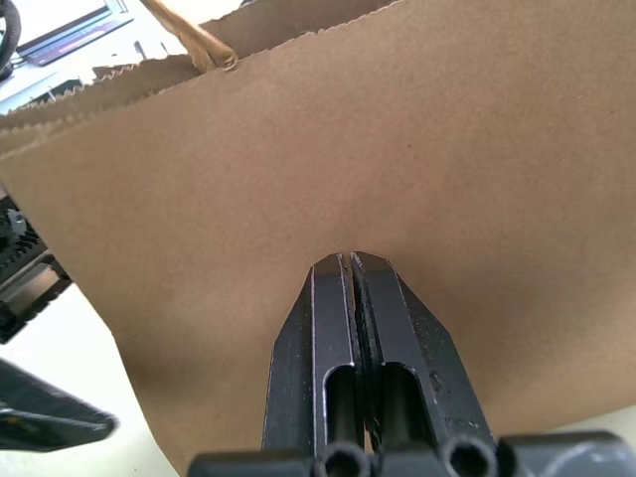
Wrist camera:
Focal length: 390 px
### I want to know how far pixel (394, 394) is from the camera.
Approx. 0.061 m

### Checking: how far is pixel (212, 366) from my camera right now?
Approx. 0.107 m

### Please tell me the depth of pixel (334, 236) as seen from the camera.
Approx. 0.095 m

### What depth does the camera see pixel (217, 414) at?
Approx. 0.115 m

